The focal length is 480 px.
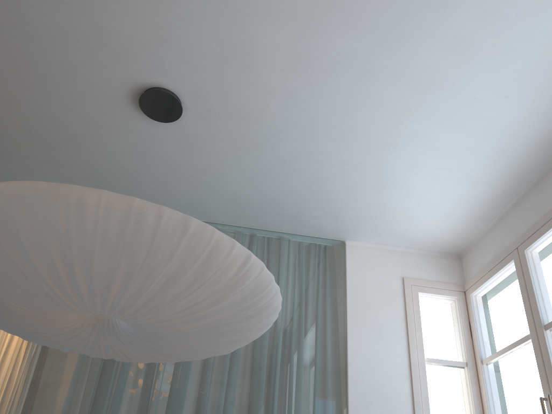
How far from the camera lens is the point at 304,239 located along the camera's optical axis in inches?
146

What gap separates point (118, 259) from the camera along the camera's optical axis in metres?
1.50

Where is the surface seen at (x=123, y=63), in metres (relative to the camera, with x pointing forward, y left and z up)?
(2.50, 0.78, 0.73)

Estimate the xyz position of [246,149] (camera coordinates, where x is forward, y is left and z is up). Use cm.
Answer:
(296, 18, 35)

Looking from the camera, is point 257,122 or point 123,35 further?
point 257,122

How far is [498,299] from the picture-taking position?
27.3m

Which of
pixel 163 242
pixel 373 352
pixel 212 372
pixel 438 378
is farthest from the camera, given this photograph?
pixel 438 378

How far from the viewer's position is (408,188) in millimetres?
3175

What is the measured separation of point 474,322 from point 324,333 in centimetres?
113

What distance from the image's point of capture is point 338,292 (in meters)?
3.49

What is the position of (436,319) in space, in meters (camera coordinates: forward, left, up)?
(29.73, -10.17, -7.14)

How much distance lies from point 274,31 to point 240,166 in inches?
39.6

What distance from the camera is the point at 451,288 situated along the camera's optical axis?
3643 mm

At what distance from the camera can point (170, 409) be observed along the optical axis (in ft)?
9.33

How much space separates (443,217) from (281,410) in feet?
5.72

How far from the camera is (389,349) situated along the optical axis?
329 cm

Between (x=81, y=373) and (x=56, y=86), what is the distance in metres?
1.70

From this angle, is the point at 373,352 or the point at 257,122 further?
the point at 373,352

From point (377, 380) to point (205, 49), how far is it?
232cm

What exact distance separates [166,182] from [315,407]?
1.80 meters

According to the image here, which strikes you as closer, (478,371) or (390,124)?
(390,124)

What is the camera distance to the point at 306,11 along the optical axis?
220 centimetres

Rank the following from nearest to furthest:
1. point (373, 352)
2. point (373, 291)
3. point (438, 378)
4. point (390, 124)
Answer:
point (390, 124)
point (373, 352)
point (373, 291)
point (438, 378)
